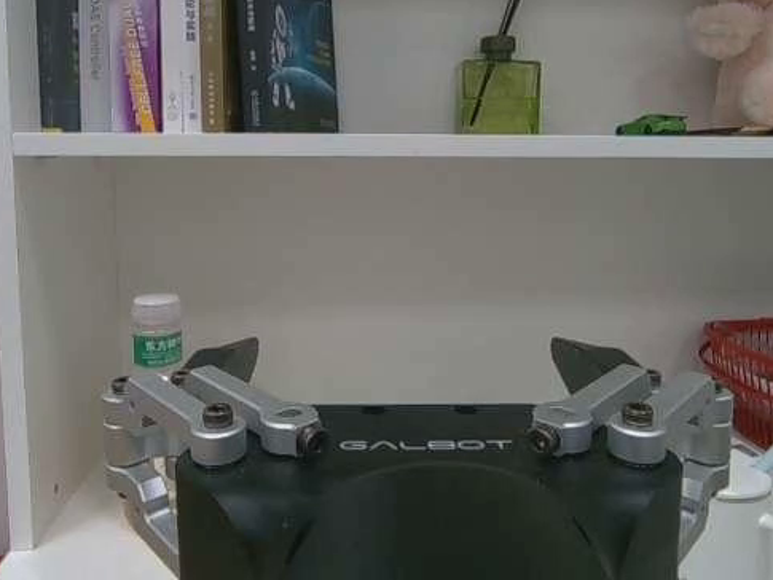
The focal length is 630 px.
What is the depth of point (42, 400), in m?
0.538
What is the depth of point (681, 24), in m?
0.767
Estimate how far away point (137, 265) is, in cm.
74.0
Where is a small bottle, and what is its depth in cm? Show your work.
Location: (501, 86)
Opposite edges: (459, 84), (541, 84)
Span in pixels = 541 - 459 = 82 px
Real span ≈ 9.3 cm
Depth = focal length · real span / span in pixels = 630 · 9.3 / 82 = 71.5 cm
